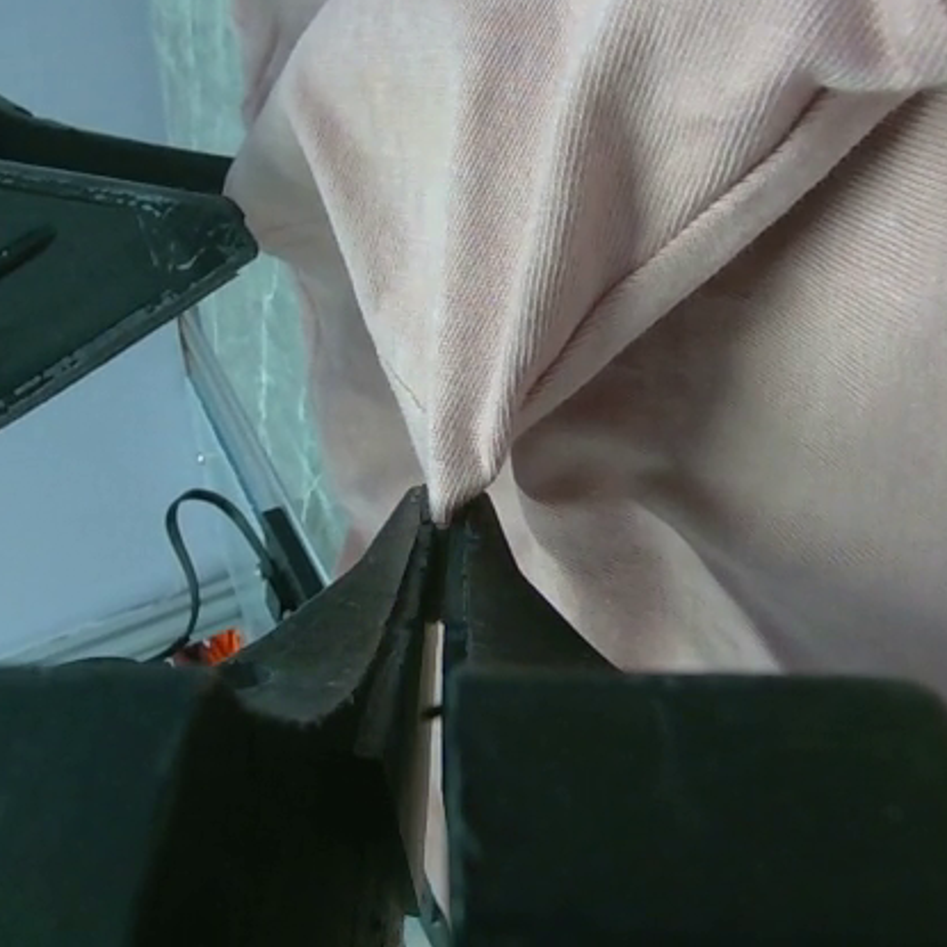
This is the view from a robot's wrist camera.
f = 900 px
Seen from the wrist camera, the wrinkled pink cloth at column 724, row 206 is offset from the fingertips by 3.1 cm right.
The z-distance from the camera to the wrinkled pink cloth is 9.5 cm.
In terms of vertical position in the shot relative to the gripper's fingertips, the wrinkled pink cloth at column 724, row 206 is further up.
